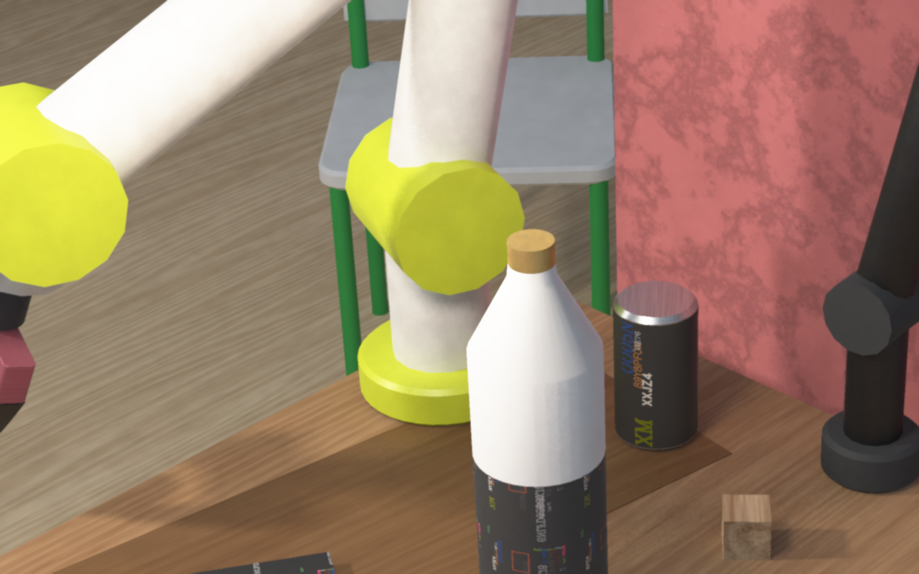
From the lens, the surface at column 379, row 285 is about 3.51 meters away.
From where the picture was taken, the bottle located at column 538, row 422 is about 1.30 meters away.
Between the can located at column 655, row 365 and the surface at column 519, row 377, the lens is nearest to the surface at column 519, row 377.
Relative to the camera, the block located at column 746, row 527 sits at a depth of 1.49 meters.
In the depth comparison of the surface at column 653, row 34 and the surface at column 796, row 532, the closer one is the surface at column 796, row 532.
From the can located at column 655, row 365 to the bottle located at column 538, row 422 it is 0.30 meters.
